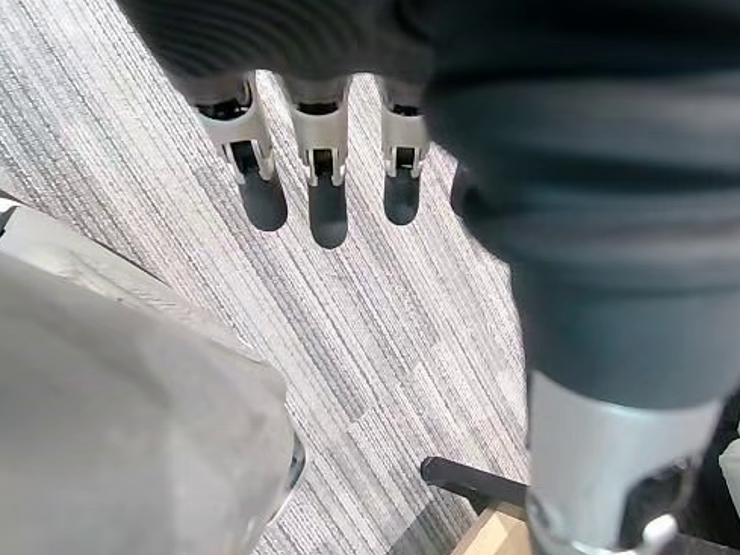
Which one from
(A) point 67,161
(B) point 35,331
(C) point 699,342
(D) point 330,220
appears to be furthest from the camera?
(A) point 67,161

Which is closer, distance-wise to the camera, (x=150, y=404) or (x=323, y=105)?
(x=150, y=404)

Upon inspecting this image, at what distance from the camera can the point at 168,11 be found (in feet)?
0.21

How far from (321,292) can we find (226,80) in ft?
1.40

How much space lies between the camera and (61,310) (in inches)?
2.82

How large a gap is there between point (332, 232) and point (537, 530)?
0.12m

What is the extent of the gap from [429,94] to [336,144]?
99 millimetres

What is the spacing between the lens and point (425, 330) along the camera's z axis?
0.58 metres

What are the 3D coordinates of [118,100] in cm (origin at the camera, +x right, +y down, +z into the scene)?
(-23.5, -16.5, 43.8)

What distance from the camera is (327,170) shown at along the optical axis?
0.15 metres

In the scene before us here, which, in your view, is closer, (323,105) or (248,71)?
(248,71)

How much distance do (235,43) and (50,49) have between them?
1.531 ft

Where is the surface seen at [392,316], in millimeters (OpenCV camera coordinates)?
(28, 48, 557)

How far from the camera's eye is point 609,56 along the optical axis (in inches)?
1.59

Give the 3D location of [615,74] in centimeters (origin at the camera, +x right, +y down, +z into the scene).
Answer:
(2.1, -1.8, 4.1)

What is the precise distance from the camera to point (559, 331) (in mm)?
50

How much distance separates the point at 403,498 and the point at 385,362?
161mm

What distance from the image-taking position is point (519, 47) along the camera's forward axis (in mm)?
43

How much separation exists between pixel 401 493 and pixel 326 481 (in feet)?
0.34

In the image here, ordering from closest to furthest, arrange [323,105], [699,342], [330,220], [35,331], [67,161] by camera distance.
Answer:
[699,342]
[35,331]
[323,105]
[330,220]
[67,161]

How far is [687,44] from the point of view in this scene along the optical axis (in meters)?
0.04

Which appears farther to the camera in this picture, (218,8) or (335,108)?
(335,108)

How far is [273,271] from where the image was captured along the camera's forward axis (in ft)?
1.60
